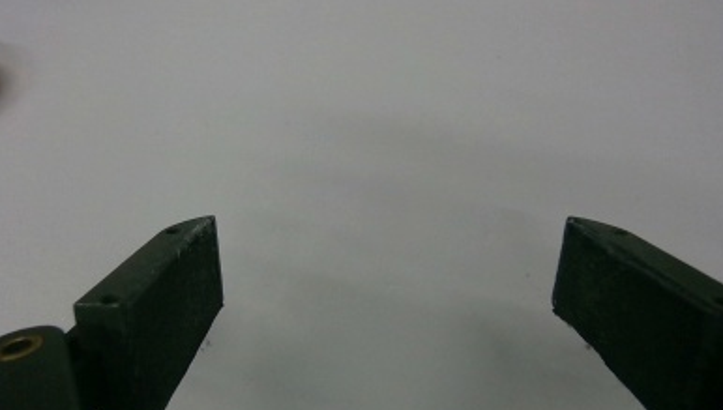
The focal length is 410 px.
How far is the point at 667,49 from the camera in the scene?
18.6cm

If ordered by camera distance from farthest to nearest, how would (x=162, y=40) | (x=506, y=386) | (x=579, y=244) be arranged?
(x=162, y=40), (x=506, y=386), (x=579, y=244)

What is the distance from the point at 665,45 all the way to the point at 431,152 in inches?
5.07

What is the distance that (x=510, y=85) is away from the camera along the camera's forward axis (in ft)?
0.561

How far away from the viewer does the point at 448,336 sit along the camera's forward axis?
0.114 metres

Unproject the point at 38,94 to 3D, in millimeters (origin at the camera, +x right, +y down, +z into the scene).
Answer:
(-134, -46, 164)

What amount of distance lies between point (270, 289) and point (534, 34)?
0.541 ft

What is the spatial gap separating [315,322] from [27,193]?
0.112 metres

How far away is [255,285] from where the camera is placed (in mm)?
121

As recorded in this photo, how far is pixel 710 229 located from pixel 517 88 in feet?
0.270

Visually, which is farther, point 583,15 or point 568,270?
point 583,15

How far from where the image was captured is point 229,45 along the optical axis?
0.183 meters

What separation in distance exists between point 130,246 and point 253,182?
0.144 ft

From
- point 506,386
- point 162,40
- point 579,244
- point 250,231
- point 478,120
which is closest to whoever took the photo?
point 579,244

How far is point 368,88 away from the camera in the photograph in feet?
0.552

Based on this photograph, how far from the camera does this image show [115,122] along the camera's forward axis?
15.6 cm

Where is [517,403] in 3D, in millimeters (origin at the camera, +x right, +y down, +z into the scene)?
(40, 51, 105)

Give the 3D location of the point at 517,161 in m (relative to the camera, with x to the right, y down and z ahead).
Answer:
(0.056, -0.016, 0.148)

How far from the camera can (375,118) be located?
0.159 meters

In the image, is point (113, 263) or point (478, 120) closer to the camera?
point (113, 263)

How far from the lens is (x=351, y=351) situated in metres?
0.111

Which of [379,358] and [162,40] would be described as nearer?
[379,358]

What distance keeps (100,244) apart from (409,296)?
9.9 cm
